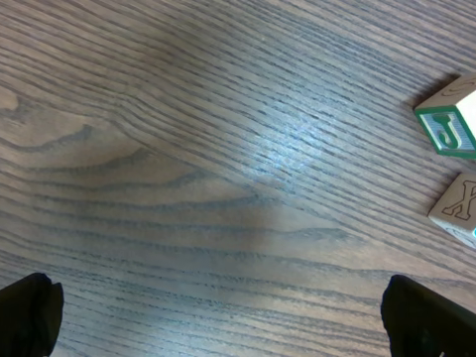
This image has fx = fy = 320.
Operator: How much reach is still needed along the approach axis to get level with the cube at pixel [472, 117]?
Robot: 6.4 cm
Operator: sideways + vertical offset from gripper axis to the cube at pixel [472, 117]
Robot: 11.3 cm right; 3.6 cm up
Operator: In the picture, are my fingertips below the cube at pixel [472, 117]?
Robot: yes
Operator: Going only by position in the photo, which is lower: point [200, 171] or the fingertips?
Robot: the fingertips
